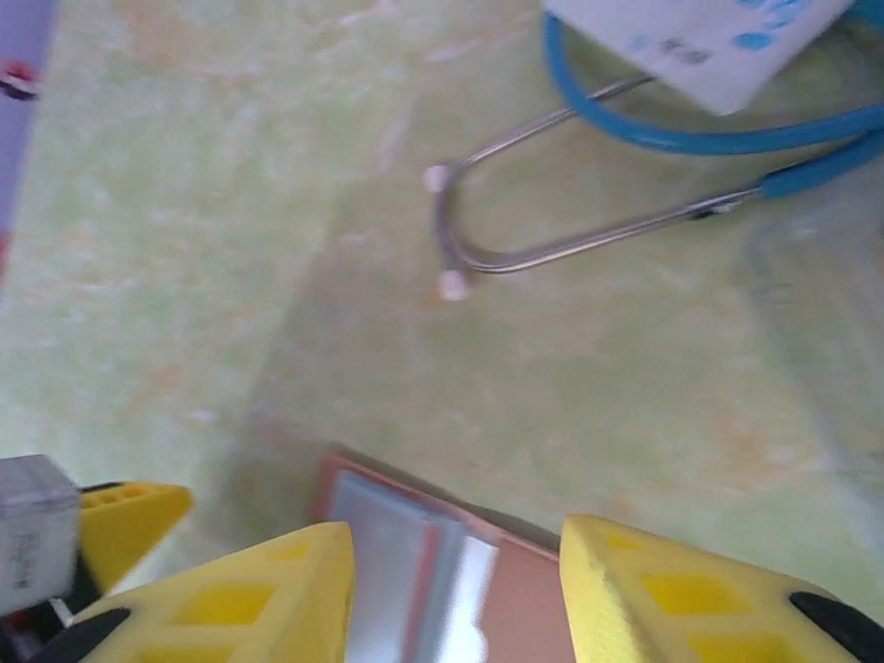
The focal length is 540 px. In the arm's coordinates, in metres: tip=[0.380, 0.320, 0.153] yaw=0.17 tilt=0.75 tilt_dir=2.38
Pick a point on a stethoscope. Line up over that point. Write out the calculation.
Stethoscope: at (858, 127)
Going straight down, the gripper lands at: (626, 466)
Offset right in the picture ≈ 0.084 m
Offset up in the picture ≈ 0.110 m
Picture right, in the arm's axes = (cos(yaw), sin(yaw)) = (cos(0.17), sin(0.17)) = (0.986, 0.169)
Picture up, in the arm's axes = (-sin(yaw), cos(yaw)) = (-0.169, 0.986)
Move = offset right × picture right + offset up × picture up = 0.084 × (0.986, 0.169) + 0.110 × (-0.169, 0.986) = (0.064, 0.123) m
New position = tip + move = (0.380, 0.320) + (0.064, 0.123) = (0.444, 0.443) m
Distance to move = √(0.064² + 0.123²) = 0.139 m
Lined up before the move (within 0.02 m)? 0.139 ≥ 0.02, so no
